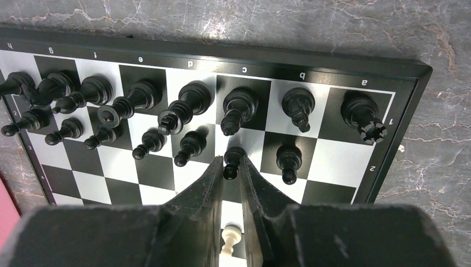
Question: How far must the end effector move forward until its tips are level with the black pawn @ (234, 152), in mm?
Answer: About 7 mm along the axis.

